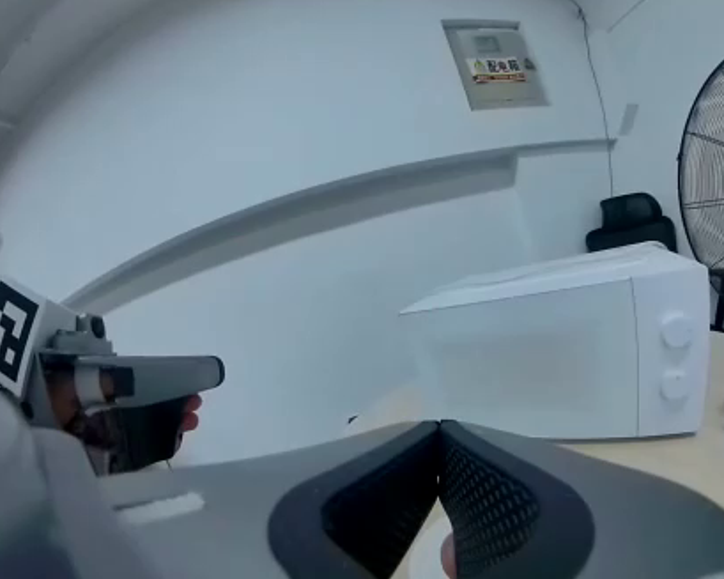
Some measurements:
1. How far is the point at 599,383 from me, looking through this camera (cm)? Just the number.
24.5
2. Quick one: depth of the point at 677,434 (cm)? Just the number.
17.4
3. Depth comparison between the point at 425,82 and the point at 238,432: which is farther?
point at 238,432
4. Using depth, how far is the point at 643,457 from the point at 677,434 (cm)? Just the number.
6.8
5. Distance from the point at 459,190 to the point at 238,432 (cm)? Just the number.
170.7
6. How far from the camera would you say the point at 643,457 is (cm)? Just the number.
18.9
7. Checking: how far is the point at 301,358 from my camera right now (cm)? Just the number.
131.1
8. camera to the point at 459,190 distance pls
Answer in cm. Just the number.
117.7
